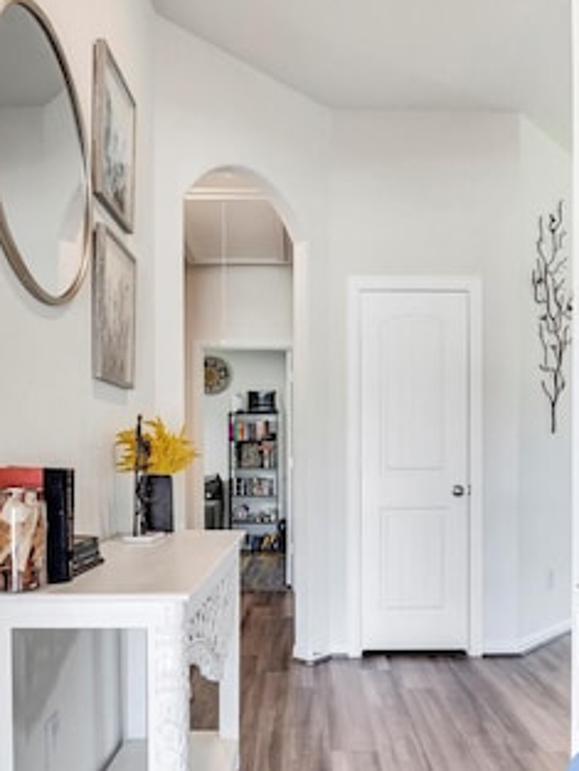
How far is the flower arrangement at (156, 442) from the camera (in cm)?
228.5
